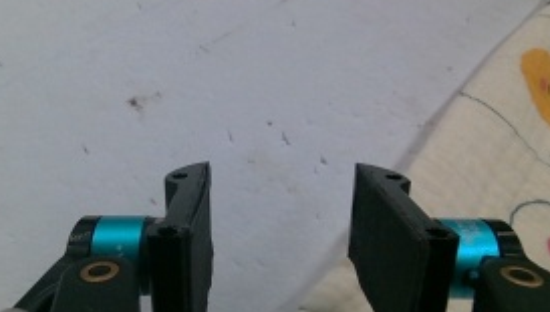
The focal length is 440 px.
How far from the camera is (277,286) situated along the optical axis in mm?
133

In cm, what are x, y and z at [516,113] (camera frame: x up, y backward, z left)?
(1.7, -19.0, -10.0)

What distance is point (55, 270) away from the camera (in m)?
0.071

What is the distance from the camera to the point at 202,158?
0.510ft

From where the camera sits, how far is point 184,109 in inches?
6.58

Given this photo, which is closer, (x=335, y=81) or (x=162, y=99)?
(x=162, y=99)

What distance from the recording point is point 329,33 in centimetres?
20.9

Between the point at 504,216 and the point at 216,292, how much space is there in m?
0.107

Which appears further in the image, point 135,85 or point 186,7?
point 186,7

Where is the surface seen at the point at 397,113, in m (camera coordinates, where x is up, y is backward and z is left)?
(0.017, -0.186, -0.050)

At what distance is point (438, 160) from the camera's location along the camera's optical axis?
16.7cm

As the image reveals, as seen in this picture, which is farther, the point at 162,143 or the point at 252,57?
the point at 252,57

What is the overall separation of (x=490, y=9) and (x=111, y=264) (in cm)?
24.4

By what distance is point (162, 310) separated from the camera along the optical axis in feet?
0.240

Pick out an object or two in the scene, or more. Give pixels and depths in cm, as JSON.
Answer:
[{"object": "cloth", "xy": [540, 162], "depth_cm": 18.2}]

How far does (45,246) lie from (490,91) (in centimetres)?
18.1

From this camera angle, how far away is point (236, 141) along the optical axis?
16.3 centimetres

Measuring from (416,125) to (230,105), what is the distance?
76mm
